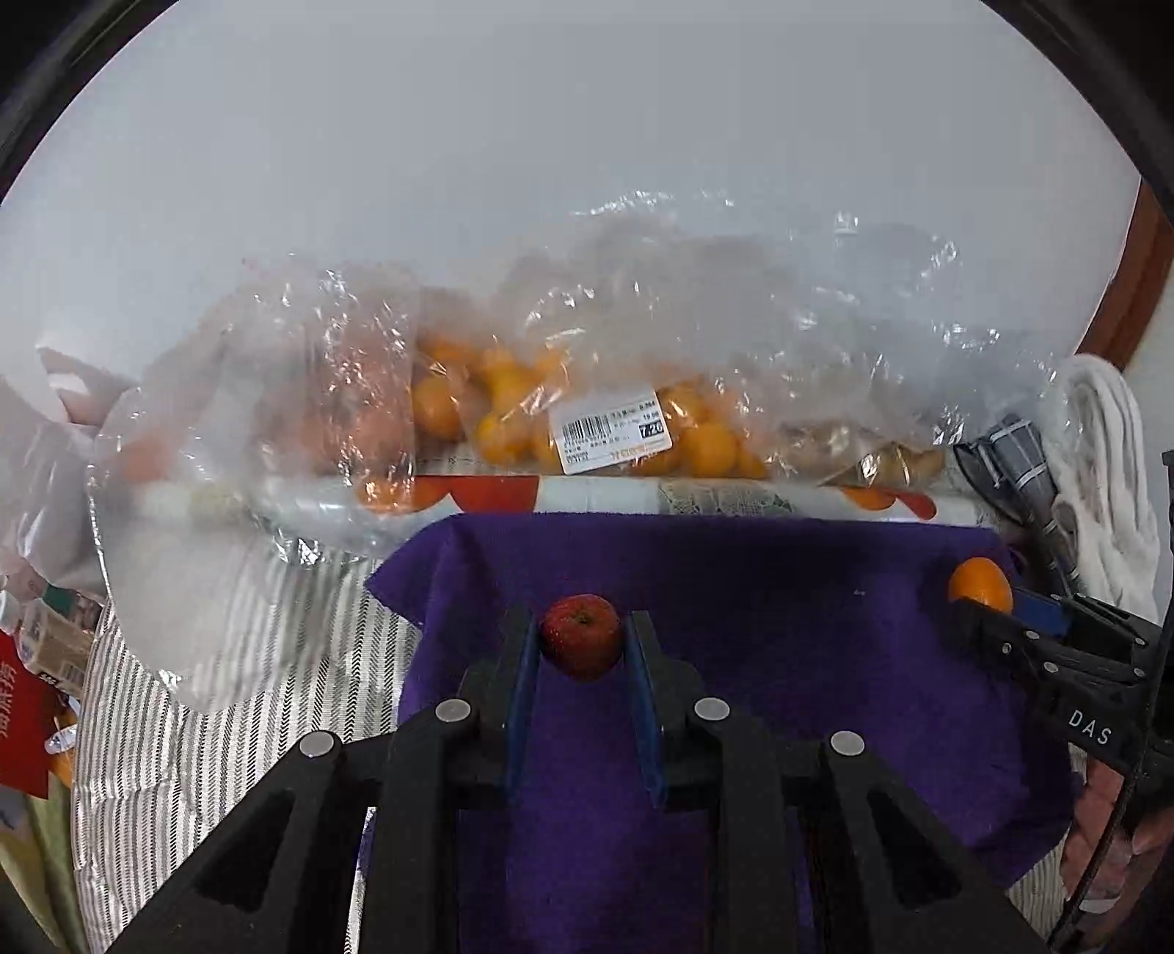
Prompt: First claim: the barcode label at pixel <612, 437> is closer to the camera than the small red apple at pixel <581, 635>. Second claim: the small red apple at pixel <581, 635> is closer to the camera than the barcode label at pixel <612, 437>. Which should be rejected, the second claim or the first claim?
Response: The first claim

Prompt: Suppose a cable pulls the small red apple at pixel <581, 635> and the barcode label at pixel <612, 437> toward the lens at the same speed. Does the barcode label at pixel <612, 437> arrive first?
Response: No

